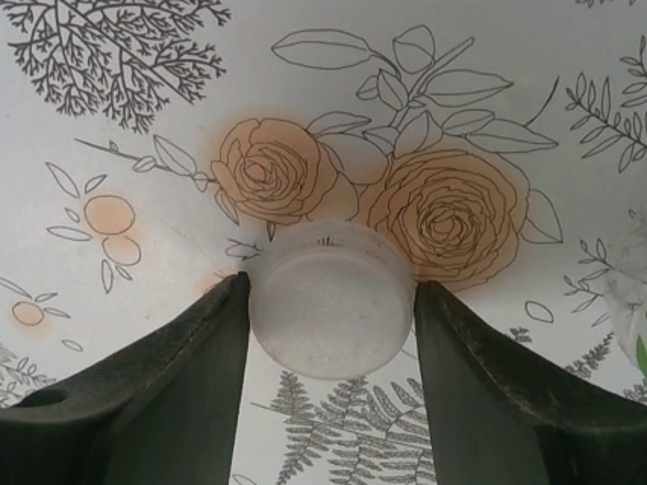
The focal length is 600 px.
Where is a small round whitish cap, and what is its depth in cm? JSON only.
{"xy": [332, 287], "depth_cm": 13.5}
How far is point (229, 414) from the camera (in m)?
0.122
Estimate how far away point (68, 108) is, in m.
0.133
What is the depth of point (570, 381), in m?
0.083
